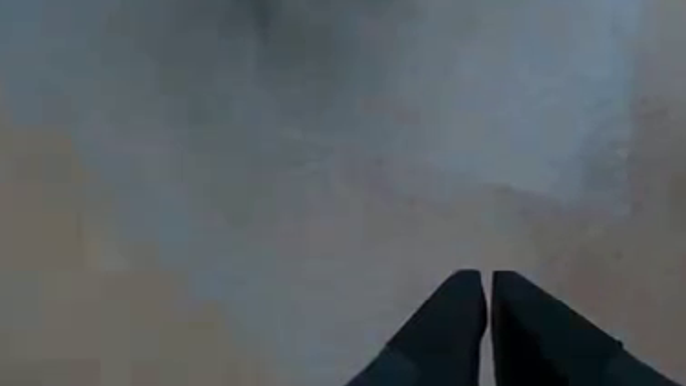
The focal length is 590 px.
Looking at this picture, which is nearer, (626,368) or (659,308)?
(626,368)

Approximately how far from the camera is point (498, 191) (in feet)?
0.868

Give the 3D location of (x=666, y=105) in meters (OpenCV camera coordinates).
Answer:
(0.166, -0.045, 0.285)

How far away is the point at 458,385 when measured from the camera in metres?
0.062

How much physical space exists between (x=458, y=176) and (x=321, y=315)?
9.0 centimetres

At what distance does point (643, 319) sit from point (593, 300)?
20 mm

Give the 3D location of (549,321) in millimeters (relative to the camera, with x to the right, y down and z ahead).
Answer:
(29, 18, 79)

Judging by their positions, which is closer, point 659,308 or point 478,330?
point 478,330

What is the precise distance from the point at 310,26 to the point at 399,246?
13.9 centimetres

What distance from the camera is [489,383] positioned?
9.3 centimetres

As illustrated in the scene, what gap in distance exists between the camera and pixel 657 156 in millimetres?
267

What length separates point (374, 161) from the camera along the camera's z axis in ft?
0.925

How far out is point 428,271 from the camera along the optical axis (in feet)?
0.802

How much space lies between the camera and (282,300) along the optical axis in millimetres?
245

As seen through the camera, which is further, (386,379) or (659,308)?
(659,308)

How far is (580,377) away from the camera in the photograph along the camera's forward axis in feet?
0.205

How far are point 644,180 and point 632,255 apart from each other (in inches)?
1.68

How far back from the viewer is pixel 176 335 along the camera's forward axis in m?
0.241

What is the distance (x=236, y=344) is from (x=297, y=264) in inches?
1.59

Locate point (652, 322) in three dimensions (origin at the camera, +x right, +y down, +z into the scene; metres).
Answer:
(0.122, 0.051, 0.220)
